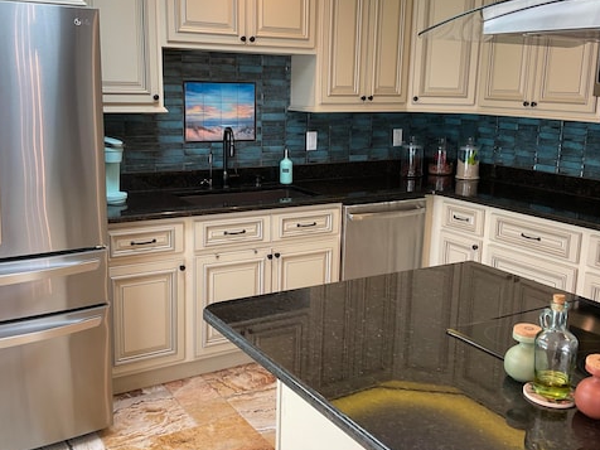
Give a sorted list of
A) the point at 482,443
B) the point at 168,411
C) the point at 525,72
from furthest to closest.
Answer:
1. the point at 525,72
2. the point at 168,411
3. the point at 482,443

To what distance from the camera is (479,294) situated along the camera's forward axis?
2035 mm

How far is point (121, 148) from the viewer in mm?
3242

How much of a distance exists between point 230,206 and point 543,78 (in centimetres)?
187

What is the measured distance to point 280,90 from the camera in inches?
161

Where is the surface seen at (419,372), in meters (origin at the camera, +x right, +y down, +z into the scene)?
(0.26, 0.33, 1.50)

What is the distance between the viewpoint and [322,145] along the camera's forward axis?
430cm

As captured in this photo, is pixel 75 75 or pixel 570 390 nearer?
pixel 570 390

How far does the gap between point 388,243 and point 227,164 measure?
1037 millimetres

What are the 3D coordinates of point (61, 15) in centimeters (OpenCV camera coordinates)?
(-88, -77, 252)

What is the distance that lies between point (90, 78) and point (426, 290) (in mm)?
1531

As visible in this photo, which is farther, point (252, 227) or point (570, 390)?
point (252, 227)

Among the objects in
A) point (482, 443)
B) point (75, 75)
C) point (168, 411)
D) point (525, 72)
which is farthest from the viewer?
point (525, 72)

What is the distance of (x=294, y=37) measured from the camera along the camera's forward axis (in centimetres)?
370

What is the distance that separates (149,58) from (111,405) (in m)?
1.63

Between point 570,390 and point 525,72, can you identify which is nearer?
point 570,390

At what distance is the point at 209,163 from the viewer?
3931mm

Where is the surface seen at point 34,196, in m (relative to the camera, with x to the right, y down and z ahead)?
(-1.00, -0.11, 2.58)

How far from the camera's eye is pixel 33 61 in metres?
2.49

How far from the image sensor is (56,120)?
8.47ft

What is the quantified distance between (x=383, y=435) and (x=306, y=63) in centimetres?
297

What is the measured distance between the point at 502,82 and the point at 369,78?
77 centimetres

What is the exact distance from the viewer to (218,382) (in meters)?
3.51
